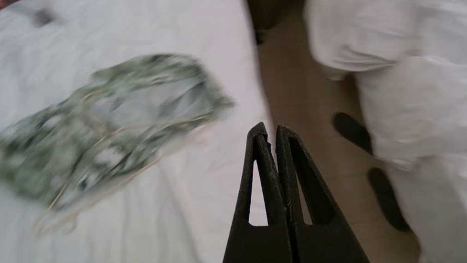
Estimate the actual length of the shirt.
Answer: 0.462 m
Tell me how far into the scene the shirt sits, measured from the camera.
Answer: 0.620 m
